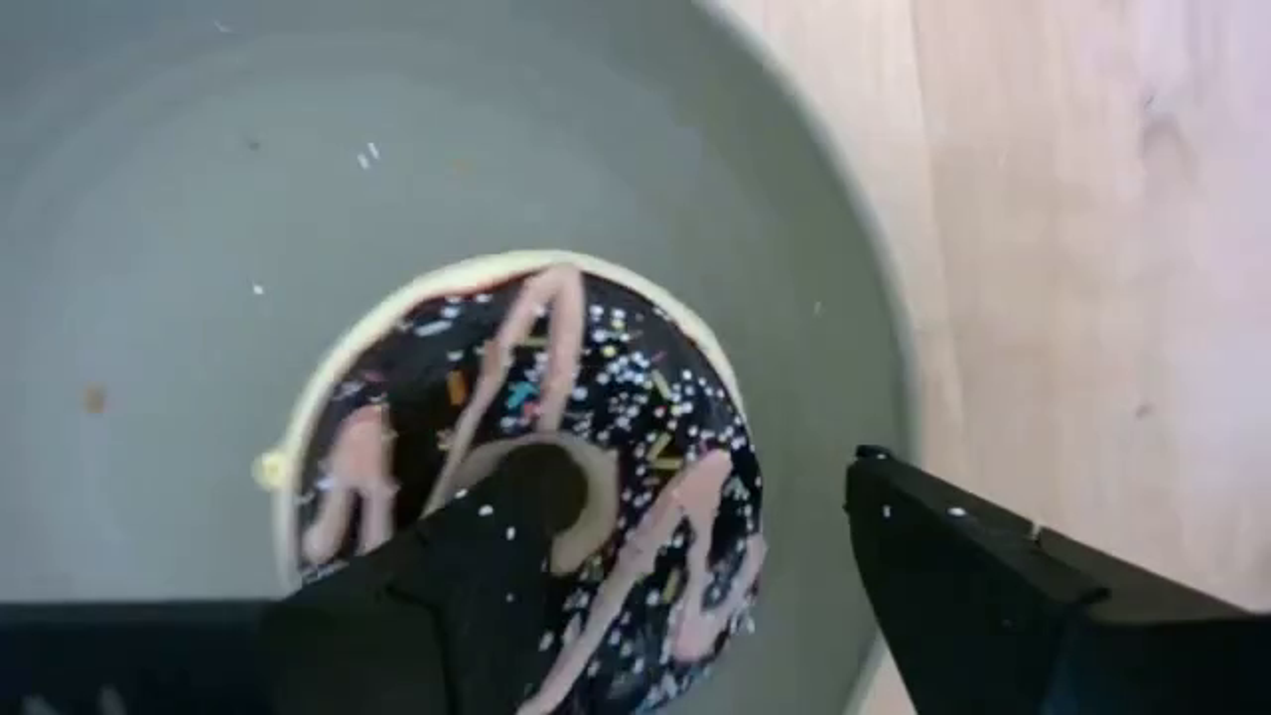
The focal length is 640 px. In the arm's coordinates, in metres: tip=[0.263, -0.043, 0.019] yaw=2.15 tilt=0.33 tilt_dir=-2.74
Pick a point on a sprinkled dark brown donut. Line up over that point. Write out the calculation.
Sprinkled dark brown donut: pixel (537, 457)
Spot straight below the gripper: (700, 468)
Offset right in the image ≈ -0.026 m
Offset up in the image ≈ 0.004 m
Image right, in the arm's axes = (cos(yaw), sin(yaw)) = (cos(2.15), sin(2.15)) = (-0.547, 0.837)
Image up, in the arm's axes = (-sin(yaw), cos(yaw)) = (-0.837, -0.547)
Move = offset right · image right + offset up · image up = -0.026 · (-0.547, 0.837) + 0.004 · (-0.837, -0.547) = (0.011, -0.024) m
Goal = tip + move = (0.263, -0.043) + (0.011, -0.024) = (0.274, -0.067) m
Length of the move = √(0.011² + (-0.024)²) = 0.026 m
Lined up already (within 0.02 m)? 0.026 ≥ 0.02, so no
